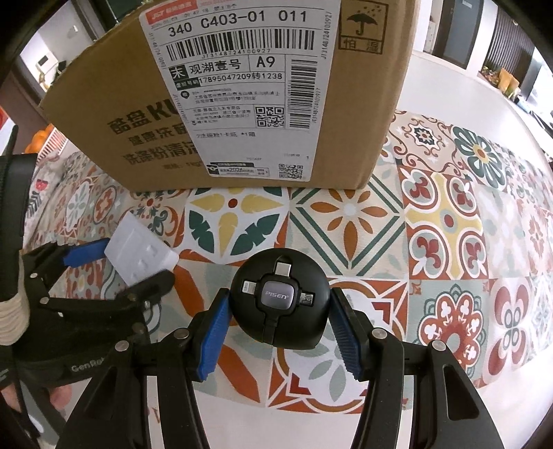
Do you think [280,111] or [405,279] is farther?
[405,279]

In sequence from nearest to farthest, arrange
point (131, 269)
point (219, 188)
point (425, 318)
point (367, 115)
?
point (367, 115)
point (425, 318)
point (131, 269)
point (219, 188)

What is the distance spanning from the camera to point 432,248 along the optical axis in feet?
0.440

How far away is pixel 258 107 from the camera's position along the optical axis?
0.089 m

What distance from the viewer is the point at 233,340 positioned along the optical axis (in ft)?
0.435

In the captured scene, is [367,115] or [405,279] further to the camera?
[405,279]

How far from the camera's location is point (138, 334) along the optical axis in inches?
3.25

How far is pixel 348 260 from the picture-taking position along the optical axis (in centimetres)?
14.1

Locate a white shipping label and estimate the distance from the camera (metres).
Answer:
[238, 90], 0.079 metres

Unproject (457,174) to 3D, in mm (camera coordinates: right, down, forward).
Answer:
(179, -64, 152)

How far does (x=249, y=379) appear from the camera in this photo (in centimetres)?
12.2

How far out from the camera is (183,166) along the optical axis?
5.56 inches

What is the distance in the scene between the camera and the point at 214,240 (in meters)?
0.159

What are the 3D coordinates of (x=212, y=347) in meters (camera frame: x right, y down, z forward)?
(-0.027, 0.044, 0.075)

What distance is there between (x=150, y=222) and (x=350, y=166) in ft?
0.582

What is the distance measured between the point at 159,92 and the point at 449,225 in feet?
0.727

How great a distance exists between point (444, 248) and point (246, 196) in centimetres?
16.8

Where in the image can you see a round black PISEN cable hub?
[280,304]
